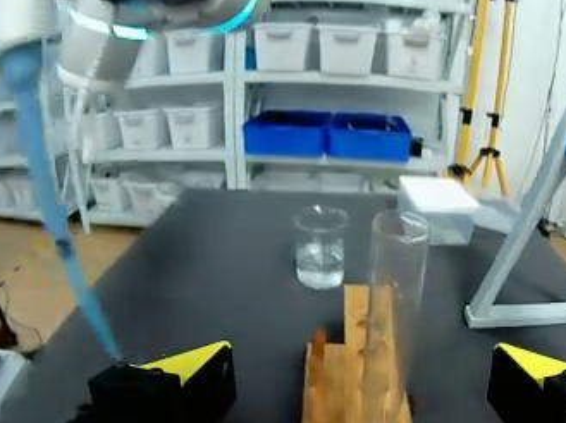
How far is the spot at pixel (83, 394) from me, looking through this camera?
0.28 m.
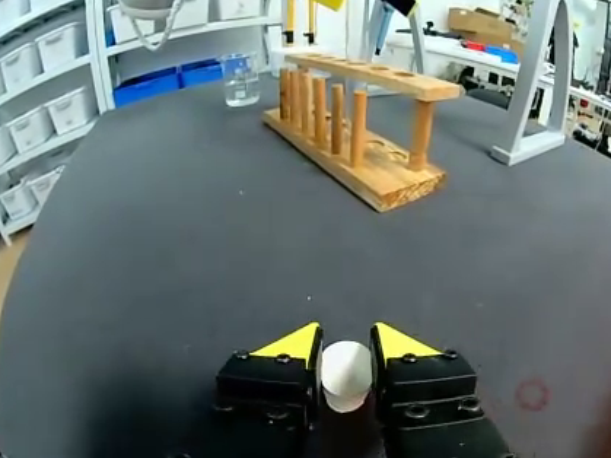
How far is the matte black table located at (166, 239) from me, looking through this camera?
0.20 m.
